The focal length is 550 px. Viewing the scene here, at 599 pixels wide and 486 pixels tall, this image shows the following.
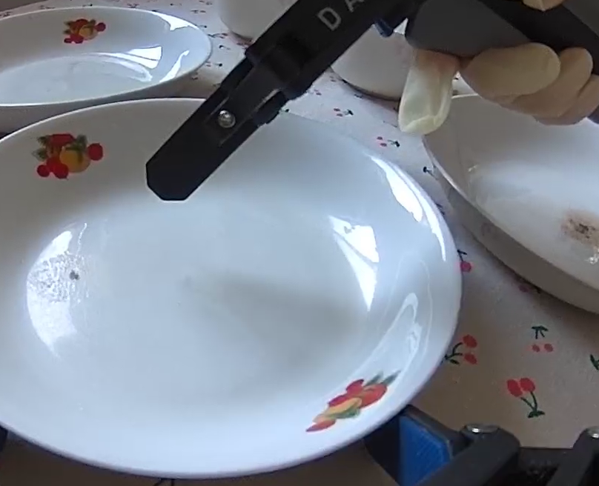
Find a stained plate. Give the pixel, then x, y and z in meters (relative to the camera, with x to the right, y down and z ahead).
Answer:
(580, 223), at (0.148, -0.011, 0.263)

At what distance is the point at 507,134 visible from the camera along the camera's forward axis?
0.303 metres

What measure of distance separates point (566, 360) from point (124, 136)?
201mm

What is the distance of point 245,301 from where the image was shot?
0.591ft

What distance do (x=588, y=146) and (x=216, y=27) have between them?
31.3 cm

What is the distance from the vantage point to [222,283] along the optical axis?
18.5cm

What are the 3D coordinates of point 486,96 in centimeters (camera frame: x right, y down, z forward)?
(6.9, -5.2, 18.7)

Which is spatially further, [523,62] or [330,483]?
[523,62]

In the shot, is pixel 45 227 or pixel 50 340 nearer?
pixel 50 340

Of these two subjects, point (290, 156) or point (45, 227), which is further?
point (290, 156)

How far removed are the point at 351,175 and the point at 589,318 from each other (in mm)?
119

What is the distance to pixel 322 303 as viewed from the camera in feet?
0.601

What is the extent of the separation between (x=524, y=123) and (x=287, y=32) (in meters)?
0.222

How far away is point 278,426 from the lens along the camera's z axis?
5.40 inches

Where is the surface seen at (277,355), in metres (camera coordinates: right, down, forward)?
(-0.006, 0.034, 0.166)

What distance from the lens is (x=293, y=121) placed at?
0.221 metres

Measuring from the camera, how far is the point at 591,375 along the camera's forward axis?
0.613 ft

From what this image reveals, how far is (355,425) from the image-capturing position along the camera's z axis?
0.393 ft
